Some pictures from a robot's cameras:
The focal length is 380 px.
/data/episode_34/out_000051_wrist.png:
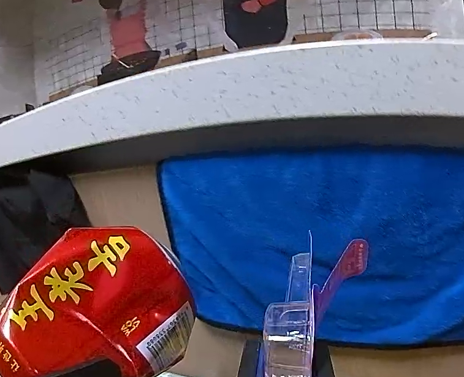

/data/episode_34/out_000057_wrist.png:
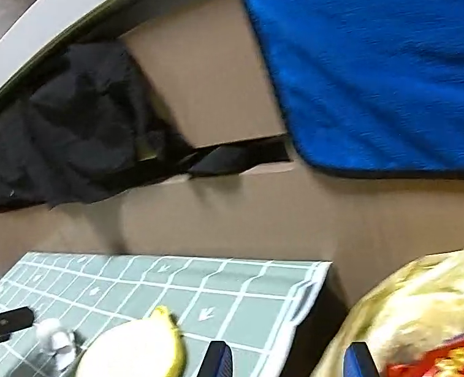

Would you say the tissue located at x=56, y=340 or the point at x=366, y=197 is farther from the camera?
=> The tissue located at x=56, y=340.
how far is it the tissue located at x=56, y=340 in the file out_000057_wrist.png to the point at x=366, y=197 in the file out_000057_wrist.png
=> 0.328 m.
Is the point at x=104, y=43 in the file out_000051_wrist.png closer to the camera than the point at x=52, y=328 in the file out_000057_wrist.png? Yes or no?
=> No.
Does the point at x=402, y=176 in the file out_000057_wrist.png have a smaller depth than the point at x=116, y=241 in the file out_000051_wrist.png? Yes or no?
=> No.
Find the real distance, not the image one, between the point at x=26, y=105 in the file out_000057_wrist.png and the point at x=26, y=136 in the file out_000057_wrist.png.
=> 0.041 m.
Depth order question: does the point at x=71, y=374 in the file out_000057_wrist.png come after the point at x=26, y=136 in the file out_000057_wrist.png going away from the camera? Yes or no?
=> No.
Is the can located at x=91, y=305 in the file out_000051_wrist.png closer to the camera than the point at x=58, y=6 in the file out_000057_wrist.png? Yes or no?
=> Yes.
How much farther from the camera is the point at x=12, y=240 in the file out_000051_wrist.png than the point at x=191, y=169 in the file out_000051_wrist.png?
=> 0.154 m.
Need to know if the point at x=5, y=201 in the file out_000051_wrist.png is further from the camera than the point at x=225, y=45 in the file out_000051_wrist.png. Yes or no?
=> No.
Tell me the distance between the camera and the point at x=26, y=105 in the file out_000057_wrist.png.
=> 0.430 m.
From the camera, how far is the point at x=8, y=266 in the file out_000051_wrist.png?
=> 0.470 m.
